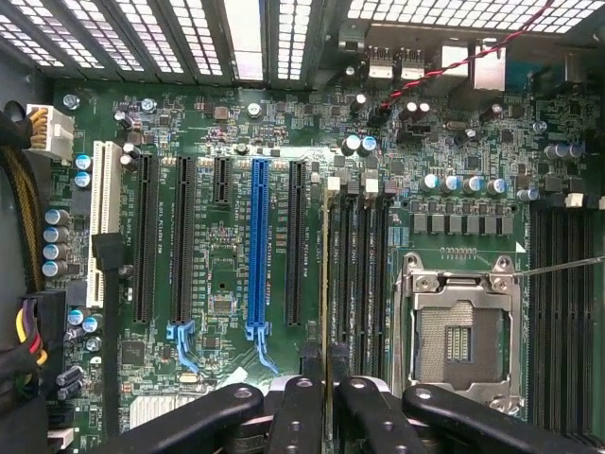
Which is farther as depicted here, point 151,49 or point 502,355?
point 502,355

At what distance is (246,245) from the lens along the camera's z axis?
209 mm

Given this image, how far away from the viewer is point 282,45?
6.56 inches

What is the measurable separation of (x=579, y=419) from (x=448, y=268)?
0.386ft

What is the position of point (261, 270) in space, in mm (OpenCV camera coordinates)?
(-21, 21, 200)

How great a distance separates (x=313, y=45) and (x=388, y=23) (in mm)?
44

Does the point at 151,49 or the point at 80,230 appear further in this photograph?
the point at 80,230

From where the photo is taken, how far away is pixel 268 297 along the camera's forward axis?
0.685 feet

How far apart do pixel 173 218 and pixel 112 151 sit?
0.150 ft

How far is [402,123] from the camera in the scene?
0.708ft

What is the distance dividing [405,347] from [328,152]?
0.119 m

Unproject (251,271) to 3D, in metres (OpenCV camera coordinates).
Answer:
(-0.026, 0.021, 0.197)

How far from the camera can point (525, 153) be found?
0.222 m

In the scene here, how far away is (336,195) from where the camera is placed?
199 mm

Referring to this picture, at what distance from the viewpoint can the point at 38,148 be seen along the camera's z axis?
17.8 centimetres

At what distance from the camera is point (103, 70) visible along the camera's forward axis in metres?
0.195

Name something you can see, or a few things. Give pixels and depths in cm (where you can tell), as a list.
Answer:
- green motherboard (228, 284): 20.7 cm
- empty processor socket (458, 326): 21.3 cm
- ram (325, 284)

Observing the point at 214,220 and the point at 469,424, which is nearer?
the point at 469,424
